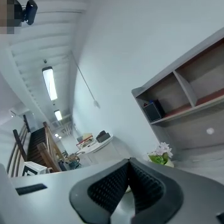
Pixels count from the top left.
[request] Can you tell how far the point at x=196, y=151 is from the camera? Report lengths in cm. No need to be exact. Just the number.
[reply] 46
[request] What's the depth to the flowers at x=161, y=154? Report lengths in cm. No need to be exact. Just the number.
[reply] 50
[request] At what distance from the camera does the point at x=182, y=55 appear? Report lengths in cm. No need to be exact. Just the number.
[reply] 39
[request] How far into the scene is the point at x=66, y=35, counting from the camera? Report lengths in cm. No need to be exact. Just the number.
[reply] 142
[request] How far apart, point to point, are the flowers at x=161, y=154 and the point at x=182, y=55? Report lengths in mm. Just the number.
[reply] 616
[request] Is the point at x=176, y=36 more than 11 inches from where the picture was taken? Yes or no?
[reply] yes
